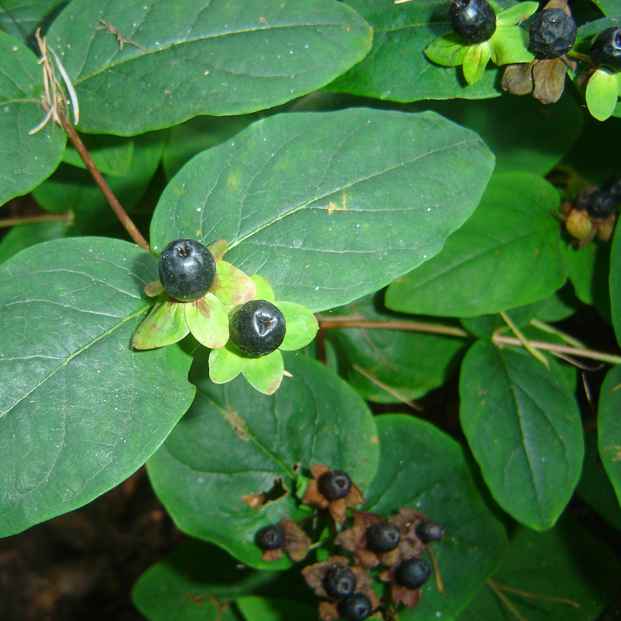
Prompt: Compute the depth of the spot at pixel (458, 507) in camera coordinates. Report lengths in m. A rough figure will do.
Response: Around 0.15 m

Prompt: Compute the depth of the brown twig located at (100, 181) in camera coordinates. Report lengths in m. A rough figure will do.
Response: Around 0.12 m

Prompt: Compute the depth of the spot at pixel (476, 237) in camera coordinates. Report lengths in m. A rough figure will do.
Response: Around 0.15 m

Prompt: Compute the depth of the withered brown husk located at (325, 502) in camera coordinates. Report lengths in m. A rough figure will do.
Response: Around 0.14 m

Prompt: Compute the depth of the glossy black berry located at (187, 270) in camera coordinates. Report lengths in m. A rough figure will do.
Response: Around 0.10 m

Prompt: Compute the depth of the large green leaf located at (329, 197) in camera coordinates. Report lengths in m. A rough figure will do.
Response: Around 0.11 m

